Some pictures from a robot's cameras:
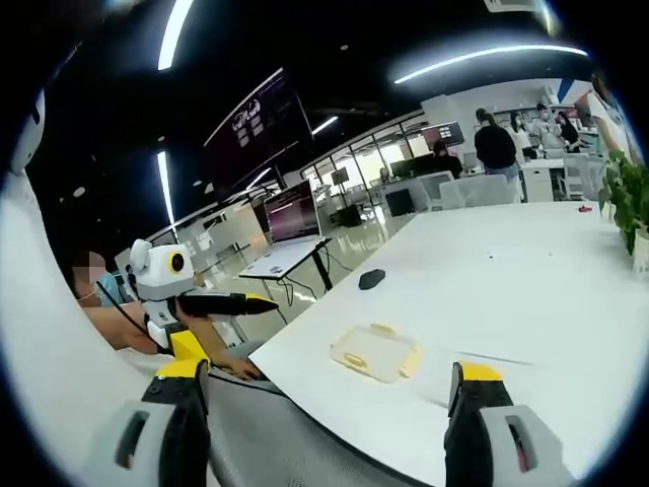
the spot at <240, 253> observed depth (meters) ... 4.964
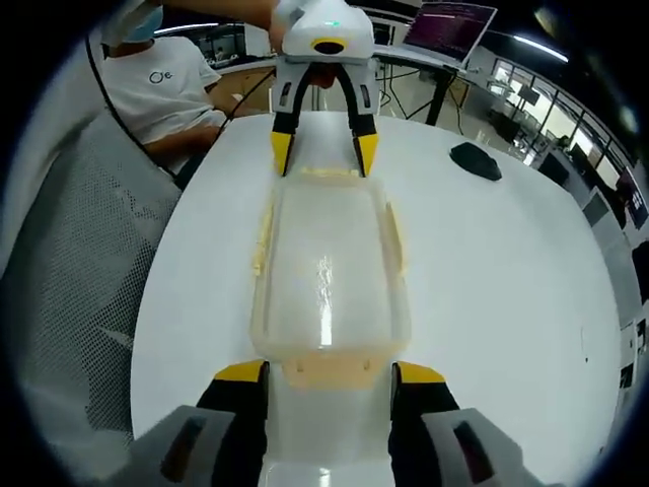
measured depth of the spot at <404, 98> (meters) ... 2.072
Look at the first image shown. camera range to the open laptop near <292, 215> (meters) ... 0.902
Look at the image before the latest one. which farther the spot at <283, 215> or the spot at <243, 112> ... spot at <283, 215>
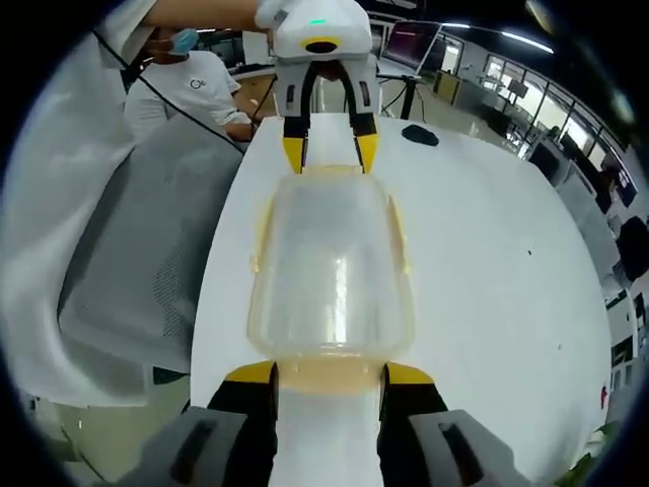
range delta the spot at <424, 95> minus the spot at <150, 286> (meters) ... 2.996
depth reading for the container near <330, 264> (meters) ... 0.198
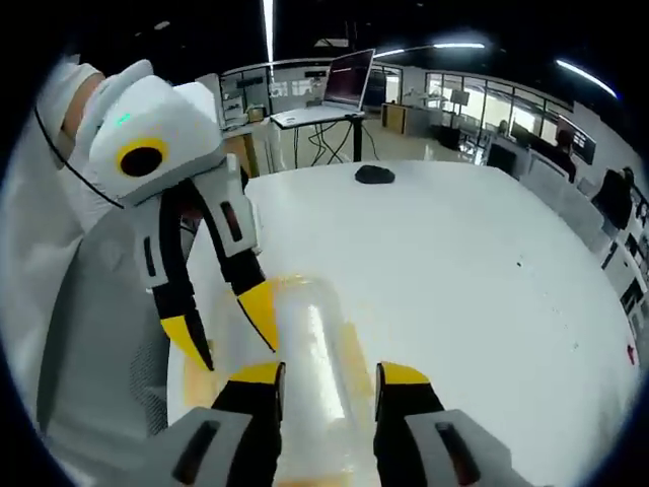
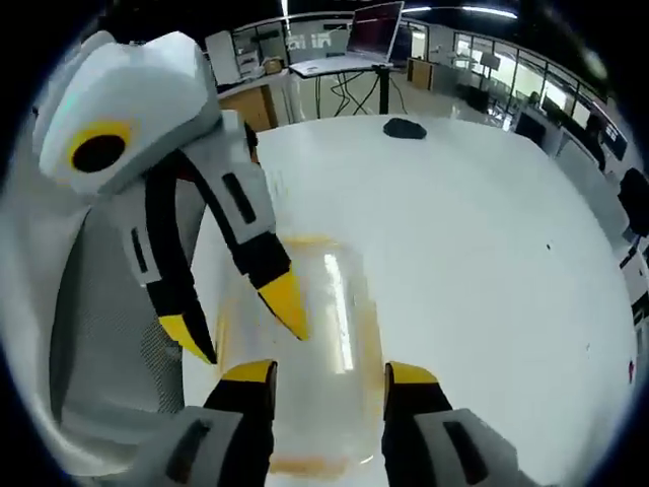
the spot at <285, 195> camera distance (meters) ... 0.322
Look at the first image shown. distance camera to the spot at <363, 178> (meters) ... 5.303
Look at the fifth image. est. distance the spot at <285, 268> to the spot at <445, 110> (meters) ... 4.061
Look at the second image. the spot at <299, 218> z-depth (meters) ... 0.195
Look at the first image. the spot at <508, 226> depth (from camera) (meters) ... 0.596
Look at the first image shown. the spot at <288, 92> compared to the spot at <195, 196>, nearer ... spot at <288, 92>
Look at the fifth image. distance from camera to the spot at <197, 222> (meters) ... 0.330
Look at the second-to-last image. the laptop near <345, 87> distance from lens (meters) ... 0.580
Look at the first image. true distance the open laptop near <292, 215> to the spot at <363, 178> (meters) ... 4.950
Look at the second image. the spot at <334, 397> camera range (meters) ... 0.121
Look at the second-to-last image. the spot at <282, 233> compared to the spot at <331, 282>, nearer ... spot at <331, 282>
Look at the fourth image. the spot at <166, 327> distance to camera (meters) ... 0.111
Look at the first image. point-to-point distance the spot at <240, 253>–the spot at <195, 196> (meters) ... 1.860
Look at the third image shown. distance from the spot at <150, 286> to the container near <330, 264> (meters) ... 0.228
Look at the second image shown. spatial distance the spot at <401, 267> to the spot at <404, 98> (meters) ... 2.995
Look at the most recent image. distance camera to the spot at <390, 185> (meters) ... 0.315
